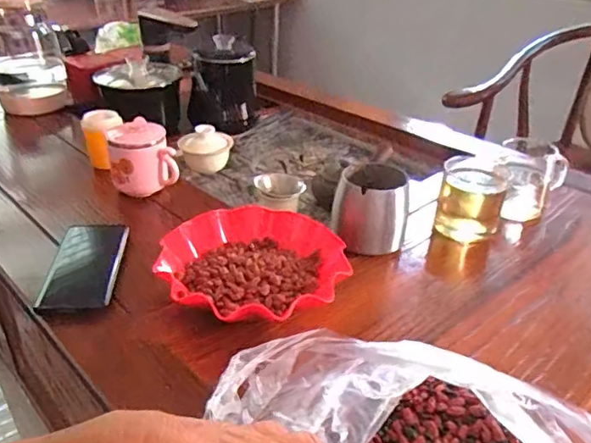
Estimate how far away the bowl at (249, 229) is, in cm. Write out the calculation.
Endpoints: (152, 268), (350, 263)
True size ~ 20.9 cm
Apparent size = sqrt((350 - 152)**2 + (268 - 263)**2) = 198 px
Focal length ~ 540 px
Distance from the camera = focal length * true size / apparent size = 540 * 20.9 / 198 = 57.0 cm
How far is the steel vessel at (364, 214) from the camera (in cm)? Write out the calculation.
Endpoints: (369, 162), (369, 256)
True size ~ 11.1 cm
Apparent size = 256 - 162 = 94 px
Distance from the camera = focal length * true size / apparent size = 540 * 11.1 / 94 = 63.8 cm
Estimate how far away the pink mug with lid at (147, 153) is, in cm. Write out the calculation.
Endpoints: (141, 117), (141, 198)
True size ~ 11.3 cm
Apparent size = 198 - 117 = 81 px
Distance from the camera = focal length * true size / apparent size = 540 * 11.3 / 81 = 75.3 cm
